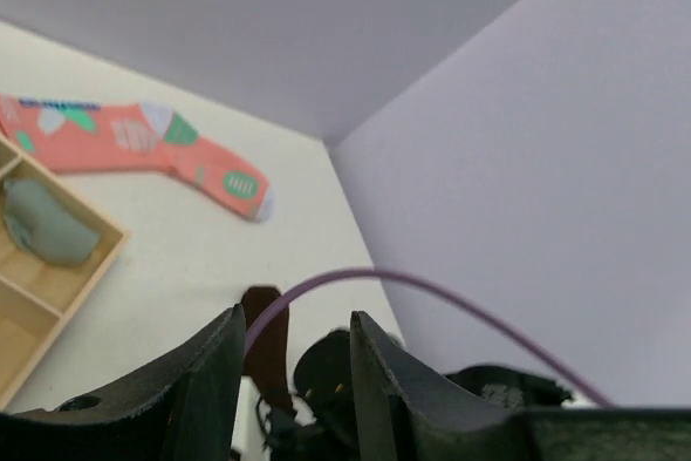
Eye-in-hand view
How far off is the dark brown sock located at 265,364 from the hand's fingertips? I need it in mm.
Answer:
423 millimetres away.
